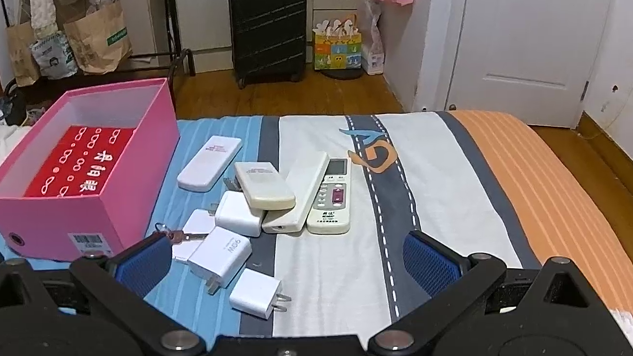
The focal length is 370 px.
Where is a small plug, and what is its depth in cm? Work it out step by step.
Position in the image: (256, 293)
Edge pixels: (234, 286), (280, 302)
Span in the image = √((280 − 234)² + (302 − 286)²) = 49 px
Physical span ≈ 4.7 cm
Distance from the camera = focal length × physical span ÷ span in the image = 370 × 4.7 ÷ 49 = 35.5 cm
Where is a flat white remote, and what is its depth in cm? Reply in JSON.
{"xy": [209, 163], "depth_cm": 53.2}
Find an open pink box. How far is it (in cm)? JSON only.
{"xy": [62, 215], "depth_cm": 33.4}
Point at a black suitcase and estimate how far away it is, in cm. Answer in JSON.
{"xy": [268, 30], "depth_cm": 162.5}
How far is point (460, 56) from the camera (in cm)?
133.8
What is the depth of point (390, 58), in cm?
173.8
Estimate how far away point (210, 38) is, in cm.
180.7
